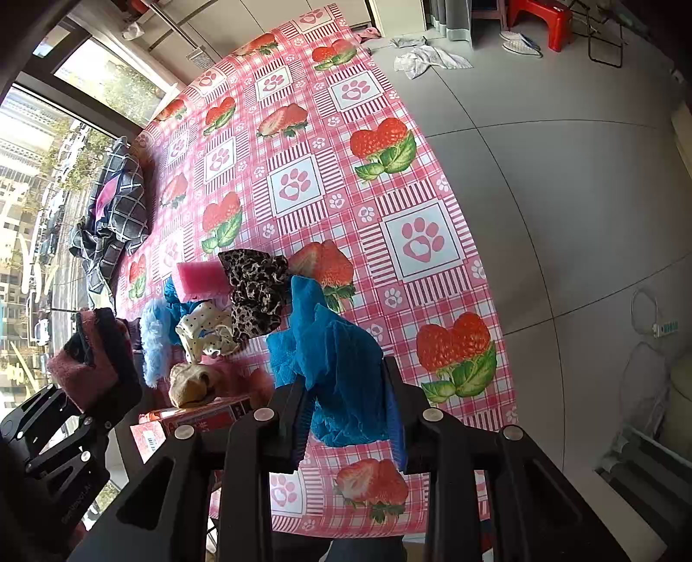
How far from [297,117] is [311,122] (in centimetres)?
3.3

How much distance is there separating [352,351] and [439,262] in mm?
189

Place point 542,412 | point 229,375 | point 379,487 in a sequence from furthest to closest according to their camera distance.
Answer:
point 542,412 > point 229,375 > point 379,487

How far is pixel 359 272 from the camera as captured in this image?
0.923 ft

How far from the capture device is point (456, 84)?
82.4cm

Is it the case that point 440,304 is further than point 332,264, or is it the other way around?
point 332,264

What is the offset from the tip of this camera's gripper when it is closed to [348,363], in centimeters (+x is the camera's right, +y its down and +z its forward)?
(-0.1, -1.1, -3.1)

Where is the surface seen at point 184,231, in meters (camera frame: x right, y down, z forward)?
(-0.266, -0.104, 0.365)

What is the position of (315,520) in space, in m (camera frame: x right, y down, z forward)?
(-0.040, 0.267, 0.231)

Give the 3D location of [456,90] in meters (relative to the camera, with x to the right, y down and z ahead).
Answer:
(0.459, -0.880, 0.823)

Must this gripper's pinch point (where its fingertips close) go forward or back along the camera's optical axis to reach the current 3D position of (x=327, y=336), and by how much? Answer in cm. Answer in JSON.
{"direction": "back", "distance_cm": 3.1}

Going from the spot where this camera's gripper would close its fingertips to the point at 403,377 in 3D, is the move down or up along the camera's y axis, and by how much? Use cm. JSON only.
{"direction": "down", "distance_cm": 4.6}

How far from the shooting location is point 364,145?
0.963ft

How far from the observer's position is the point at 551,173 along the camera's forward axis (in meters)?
0.697

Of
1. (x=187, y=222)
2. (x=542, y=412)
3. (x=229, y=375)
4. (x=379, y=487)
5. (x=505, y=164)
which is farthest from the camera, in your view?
(x=505, y=164)

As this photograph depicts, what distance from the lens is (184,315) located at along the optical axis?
0.281 meters

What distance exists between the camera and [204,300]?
12.06 inches

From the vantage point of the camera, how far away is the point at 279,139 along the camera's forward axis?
0.333 m

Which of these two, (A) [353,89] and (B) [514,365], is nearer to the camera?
(A) [353,89]

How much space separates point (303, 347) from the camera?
0.098 meters

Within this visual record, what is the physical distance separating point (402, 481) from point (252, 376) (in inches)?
8.51

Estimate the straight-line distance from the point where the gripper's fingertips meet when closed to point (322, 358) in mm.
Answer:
38

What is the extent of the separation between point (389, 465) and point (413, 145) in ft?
1.186

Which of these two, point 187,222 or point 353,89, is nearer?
point 353,89

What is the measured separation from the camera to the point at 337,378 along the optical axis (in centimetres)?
9.4

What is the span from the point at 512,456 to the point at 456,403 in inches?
8.16

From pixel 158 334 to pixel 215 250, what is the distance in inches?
5.71
